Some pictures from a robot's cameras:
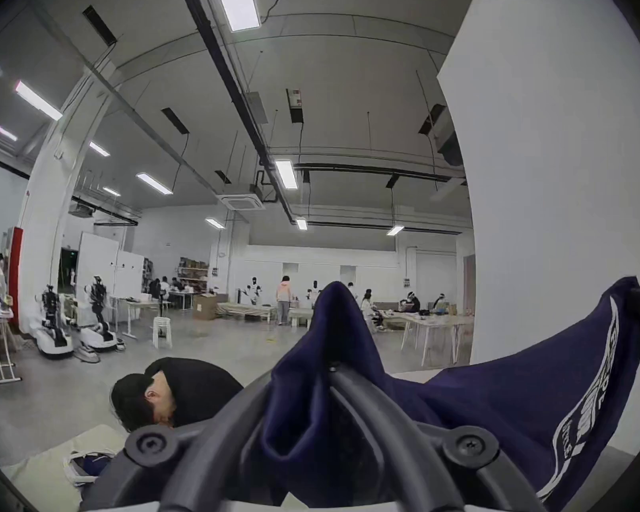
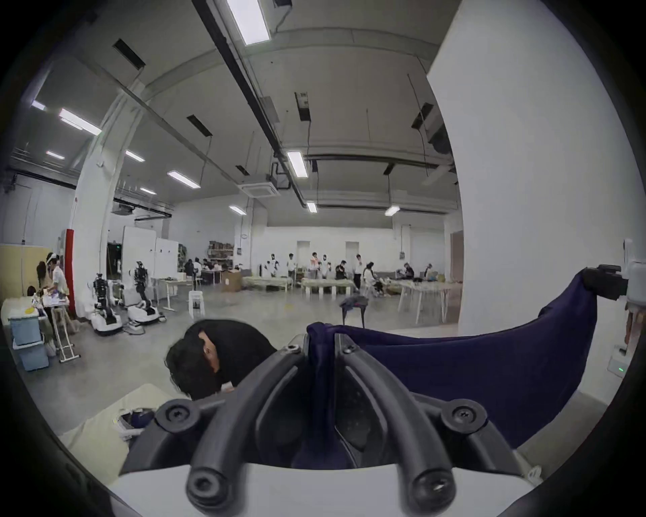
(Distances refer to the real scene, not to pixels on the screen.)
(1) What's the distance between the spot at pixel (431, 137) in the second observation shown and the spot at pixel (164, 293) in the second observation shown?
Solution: 7.00m
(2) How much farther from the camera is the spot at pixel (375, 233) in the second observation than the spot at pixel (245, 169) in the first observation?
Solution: 1.12m
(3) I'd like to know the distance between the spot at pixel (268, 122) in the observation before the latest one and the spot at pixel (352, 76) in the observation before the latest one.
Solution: 2.48m
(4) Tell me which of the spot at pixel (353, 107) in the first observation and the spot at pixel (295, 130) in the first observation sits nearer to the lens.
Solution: the spot at pixel (353, 107) in the first observation
